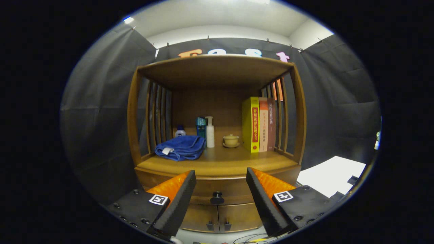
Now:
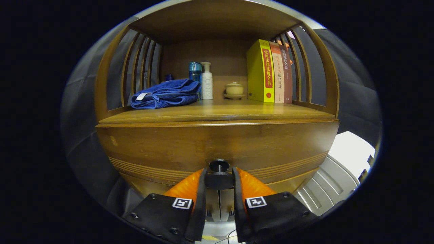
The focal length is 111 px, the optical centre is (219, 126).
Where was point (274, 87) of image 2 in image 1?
[259, 140]
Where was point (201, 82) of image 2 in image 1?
[206, 135]
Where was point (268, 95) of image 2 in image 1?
[254, 147]
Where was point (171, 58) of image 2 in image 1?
[181, 108]
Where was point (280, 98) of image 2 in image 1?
[264, 148]
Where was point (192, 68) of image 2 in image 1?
[198, 123]
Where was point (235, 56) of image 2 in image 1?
[232, 108]
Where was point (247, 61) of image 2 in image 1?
[241, 112]
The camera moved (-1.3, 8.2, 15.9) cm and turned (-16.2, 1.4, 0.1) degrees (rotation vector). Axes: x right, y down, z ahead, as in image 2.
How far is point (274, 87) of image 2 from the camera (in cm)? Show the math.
Same point in image 1: (259, 140)
Lens distortion: too large to triangulate
Depth ≈ 30.0 cm
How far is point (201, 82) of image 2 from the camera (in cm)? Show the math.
Same point in image 1: (206, 135)
Lens distortion: too large to triangulate
Depth ≈ 40.1 cm
